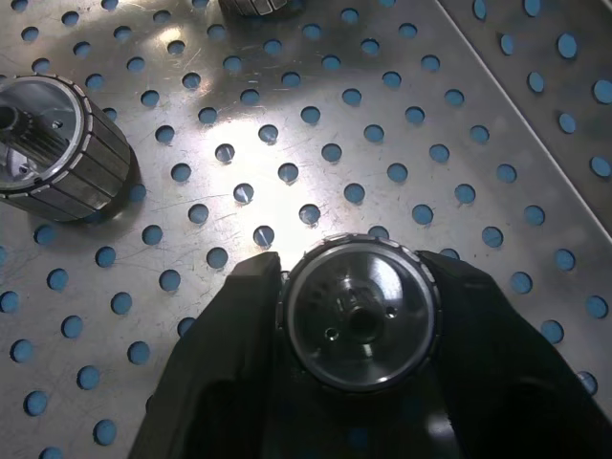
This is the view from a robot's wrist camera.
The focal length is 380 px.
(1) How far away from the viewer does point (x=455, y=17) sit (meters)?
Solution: 0.131 m
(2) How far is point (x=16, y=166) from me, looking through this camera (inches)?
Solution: 4.0 in
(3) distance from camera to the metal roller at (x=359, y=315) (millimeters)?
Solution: 88 mm
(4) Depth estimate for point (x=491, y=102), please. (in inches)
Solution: 4.8 in
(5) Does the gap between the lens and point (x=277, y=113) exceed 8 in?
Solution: no
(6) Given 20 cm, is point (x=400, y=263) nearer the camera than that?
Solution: yes
